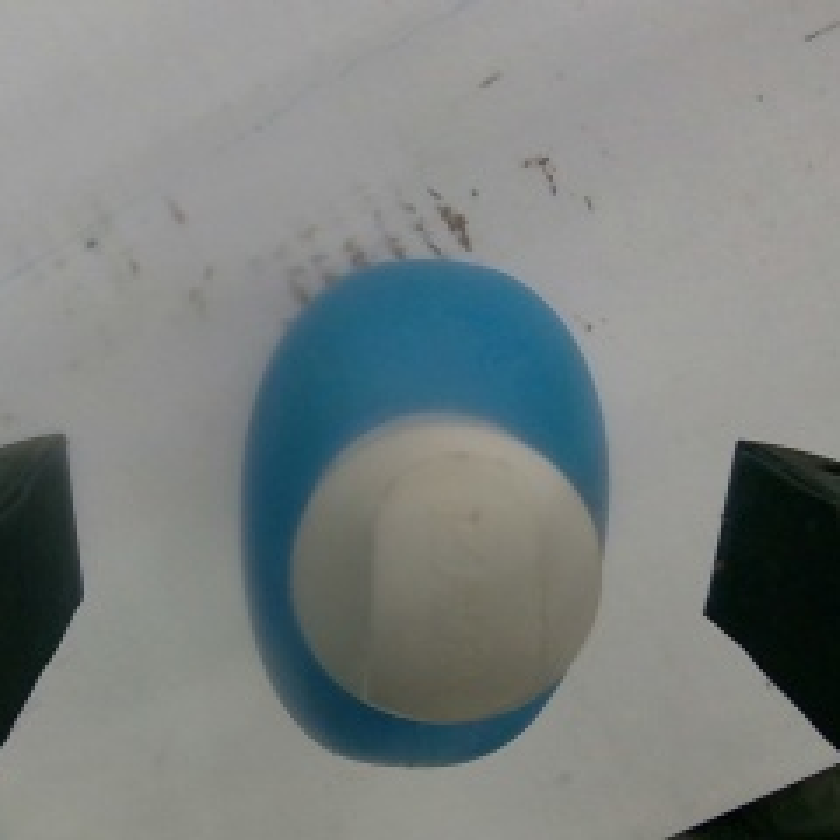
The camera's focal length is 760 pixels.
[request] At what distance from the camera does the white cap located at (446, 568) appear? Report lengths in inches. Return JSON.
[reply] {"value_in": 2.7}
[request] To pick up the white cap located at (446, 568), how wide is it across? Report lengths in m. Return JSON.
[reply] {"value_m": 0.031}
